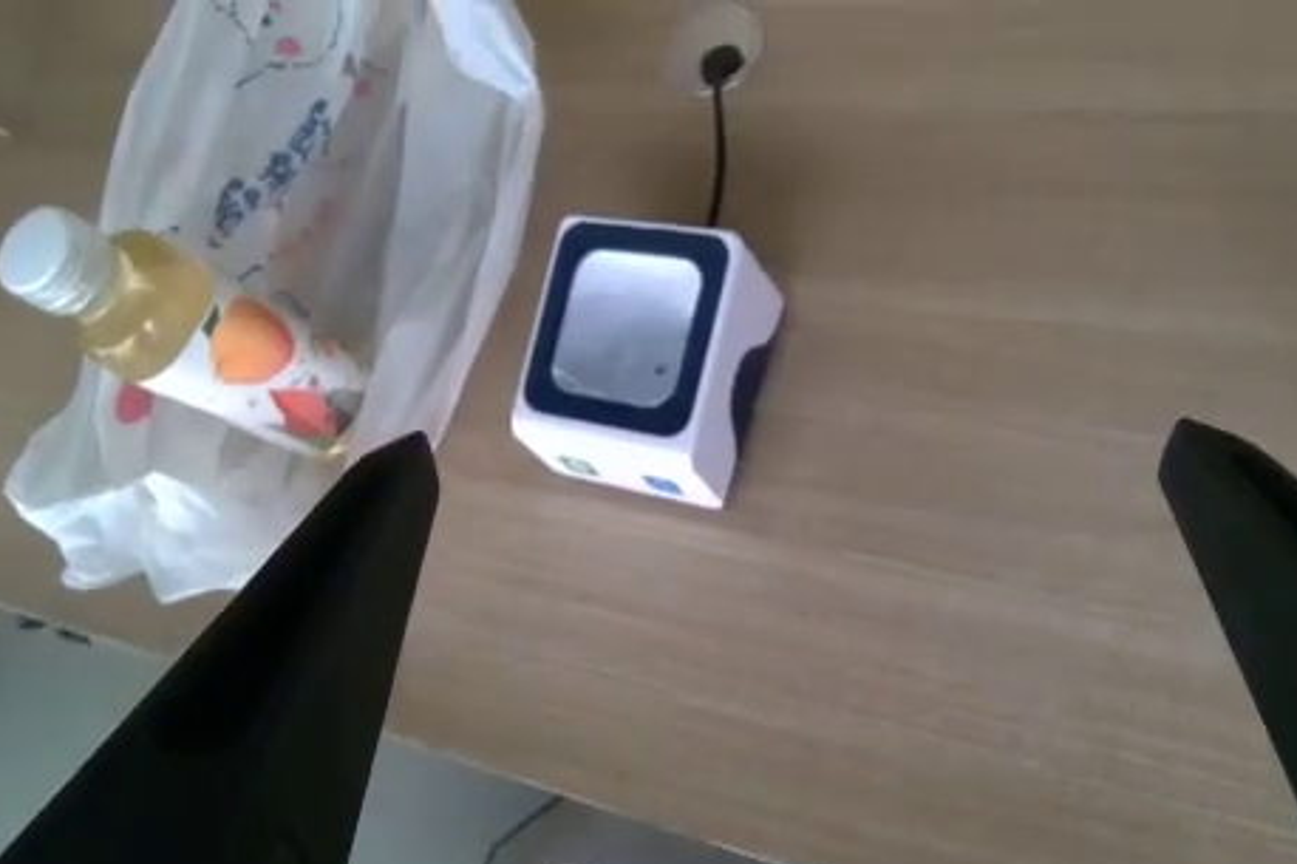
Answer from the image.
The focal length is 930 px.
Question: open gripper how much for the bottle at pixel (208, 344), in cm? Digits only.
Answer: 5.8

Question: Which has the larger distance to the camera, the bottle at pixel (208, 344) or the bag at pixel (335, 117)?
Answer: bag

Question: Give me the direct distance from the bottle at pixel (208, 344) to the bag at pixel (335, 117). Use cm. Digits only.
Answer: 17.0

